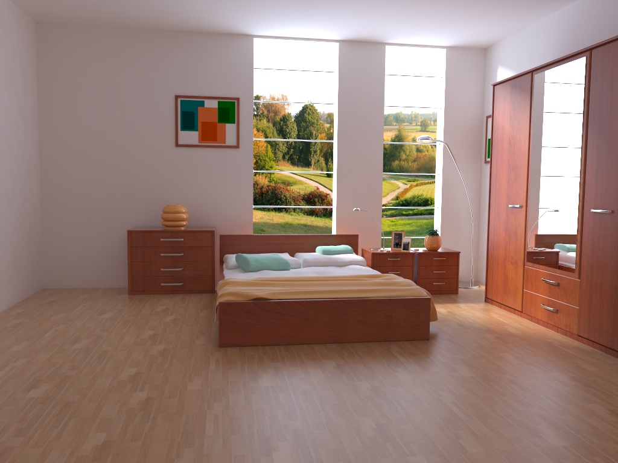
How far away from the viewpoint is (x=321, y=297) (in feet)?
11.7

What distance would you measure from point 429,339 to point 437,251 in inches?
70.1

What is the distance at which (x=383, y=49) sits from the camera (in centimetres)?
571

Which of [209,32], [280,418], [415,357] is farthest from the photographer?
[209,32]

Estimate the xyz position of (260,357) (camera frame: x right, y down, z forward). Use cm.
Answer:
(-30, 76, 325)

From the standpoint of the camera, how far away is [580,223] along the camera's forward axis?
365 cm

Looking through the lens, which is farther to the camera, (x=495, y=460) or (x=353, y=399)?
(x=353, y=399)

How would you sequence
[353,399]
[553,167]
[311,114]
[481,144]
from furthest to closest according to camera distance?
[311,114] → [481,144] → [553,167] → [353,399]

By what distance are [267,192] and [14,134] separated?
3.65 meters

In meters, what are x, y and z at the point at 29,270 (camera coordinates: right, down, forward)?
(-2.60, 0.37, 4.99)

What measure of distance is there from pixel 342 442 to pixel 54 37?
4.83 m

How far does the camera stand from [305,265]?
192 inches

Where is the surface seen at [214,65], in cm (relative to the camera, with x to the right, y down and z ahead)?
(-96, -169, 544)

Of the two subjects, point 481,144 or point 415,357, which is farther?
point 481,144

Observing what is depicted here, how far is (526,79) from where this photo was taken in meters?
4.29

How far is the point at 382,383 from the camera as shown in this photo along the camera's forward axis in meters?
2.84

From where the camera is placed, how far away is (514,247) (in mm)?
4476

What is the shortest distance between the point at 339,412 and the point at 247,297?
1.25 meters

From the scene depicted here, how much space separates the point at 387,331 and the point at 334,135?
2823 millimetres

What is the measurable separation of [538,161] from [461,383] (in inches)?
82.1

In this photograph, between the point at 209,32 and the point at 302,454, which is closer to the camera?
the point at 302,454

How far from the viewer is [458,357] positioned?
329cm

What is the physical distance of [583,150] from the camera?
11.9ft
